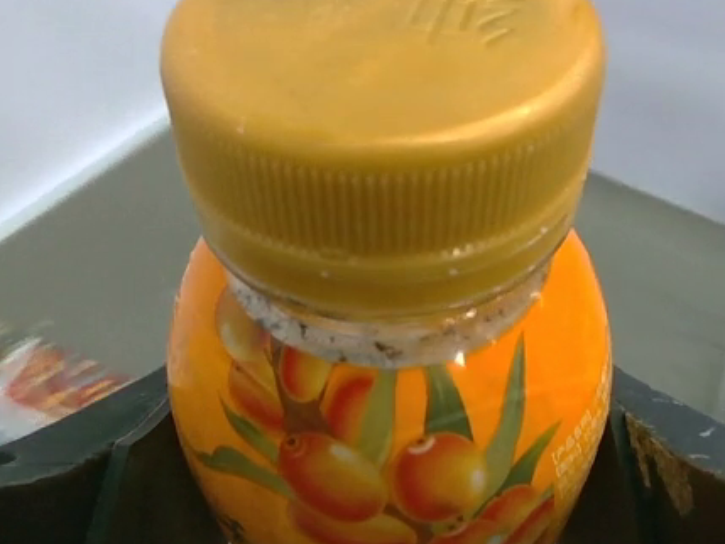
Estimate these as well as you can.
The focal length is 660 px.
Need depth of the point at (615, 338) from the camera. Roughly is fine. about 66 centimeters
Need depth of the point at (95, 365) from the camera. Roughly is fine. about 60 centimeters
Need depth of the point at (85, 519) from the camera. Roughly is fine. about 7 centimeters
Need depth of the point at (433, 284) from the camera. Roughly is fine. about 6 centimeters
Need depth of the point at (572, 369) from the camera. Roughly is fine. about 8 centimeters
